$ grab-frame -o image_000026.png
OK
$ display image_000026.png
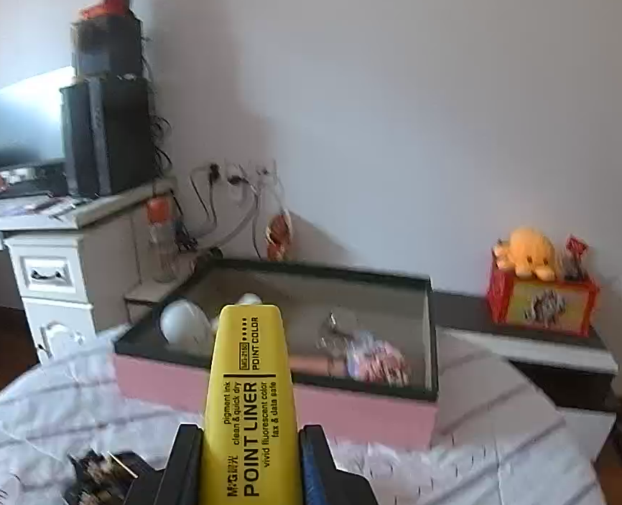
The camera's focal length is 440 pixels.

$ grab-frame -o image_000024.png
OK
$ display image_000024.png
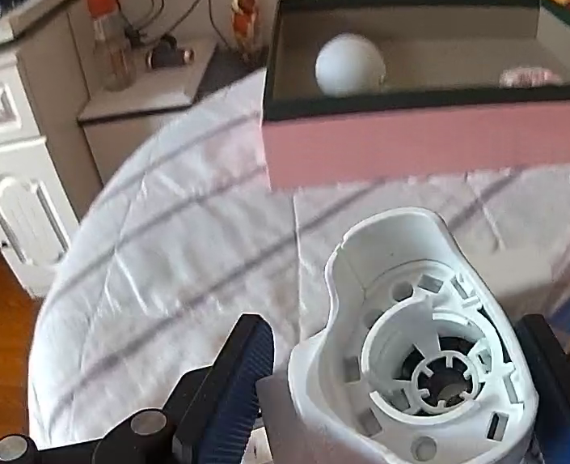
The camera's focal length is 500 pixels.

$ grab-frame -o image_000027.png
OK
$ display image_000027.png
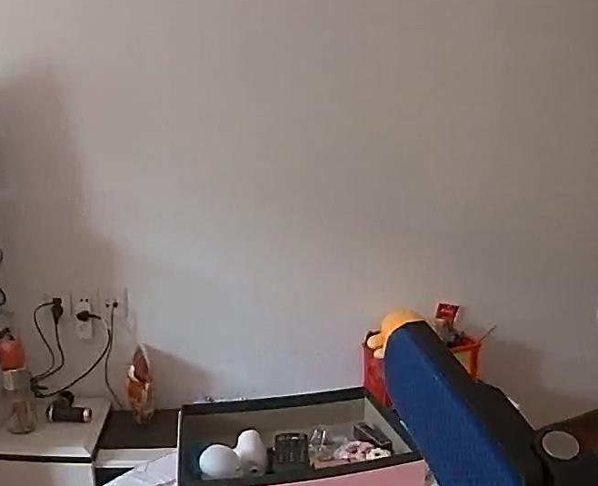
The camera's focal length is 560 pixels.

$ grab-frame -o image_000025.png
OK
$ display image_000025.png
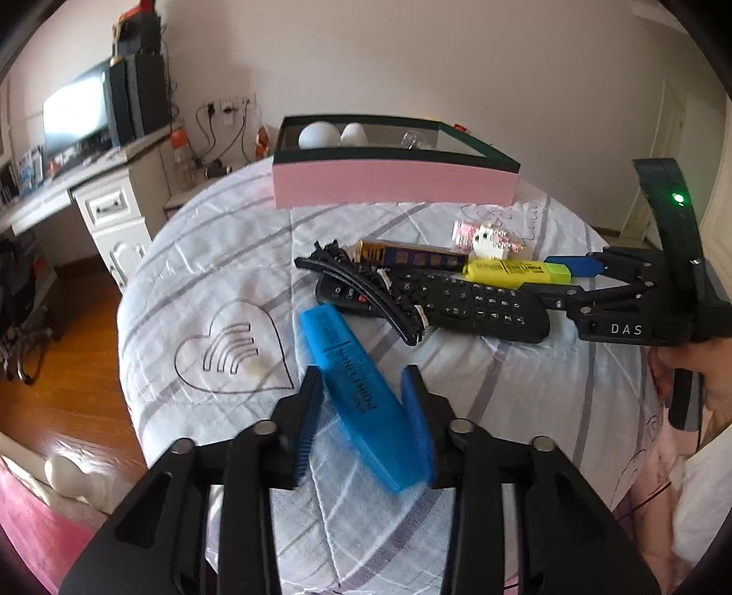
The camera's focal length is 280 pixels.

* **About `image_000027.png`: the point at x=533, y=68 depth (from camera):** 1851 millimetres
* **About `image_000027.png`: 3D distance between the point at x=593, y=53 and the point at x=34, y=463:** 2325 millimetres
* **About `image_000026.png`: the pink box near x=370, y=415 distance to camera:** 314 millimetres
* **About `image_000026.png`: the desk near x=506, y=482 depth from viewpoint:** 275 millimetres
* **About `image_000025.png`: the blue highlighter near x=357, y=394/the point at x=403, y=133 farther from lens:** The point at x=403, y=133
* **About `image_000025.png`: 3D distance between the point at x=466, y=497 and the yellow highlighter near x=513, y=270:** 174 millimetres
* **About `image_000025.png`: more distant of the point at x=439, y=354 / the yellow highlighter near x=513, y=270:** The yellow highlighter near x=513, y=270
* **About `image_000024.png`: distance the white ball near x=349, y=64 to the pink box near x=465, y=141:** 85 millimetres
